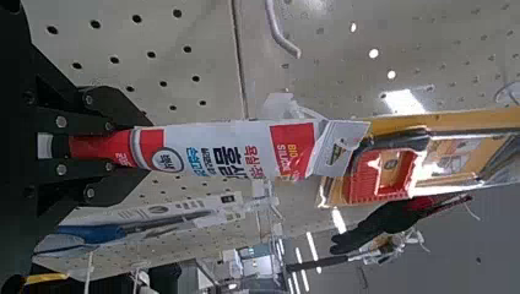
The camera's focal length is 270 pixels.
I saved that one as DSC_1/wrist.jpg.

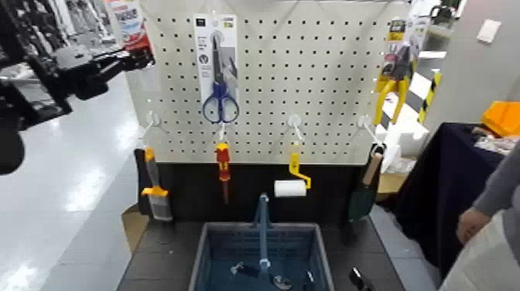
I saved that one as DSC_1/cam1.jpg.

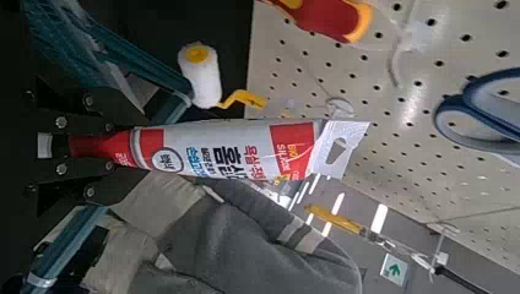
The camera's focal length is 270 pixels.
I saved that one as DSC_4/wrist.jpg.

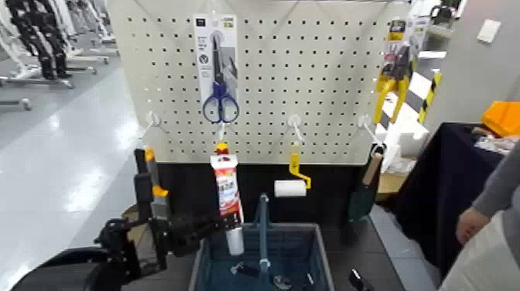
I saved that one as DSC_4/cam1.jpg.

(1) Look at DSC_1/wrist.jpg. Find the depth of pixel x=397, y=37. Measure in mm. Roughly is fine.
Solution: 242
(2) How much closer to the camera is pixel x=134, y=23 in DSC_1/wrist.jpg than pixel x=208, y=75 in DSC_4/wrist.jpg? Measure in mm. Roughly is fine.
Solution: 115
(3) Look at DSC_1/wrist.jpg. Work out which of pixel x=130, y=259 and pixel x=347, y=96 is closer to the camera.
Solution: pixel x=347, y=96
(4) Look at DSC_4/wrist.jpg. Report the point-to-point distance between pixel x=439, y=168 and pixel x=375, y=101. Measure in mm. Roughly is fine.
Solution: 138
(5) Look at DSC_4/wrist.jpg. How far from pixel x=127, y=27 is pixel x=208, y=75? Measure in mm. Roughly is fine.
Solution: 245
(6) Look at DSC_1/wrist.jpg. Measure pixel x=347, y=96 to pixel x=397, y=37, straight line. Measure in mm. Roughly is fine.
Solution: 72
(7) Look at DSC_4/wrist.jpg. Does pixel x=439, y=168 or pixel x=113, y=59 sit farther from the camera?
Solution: pixel x=439, y=168
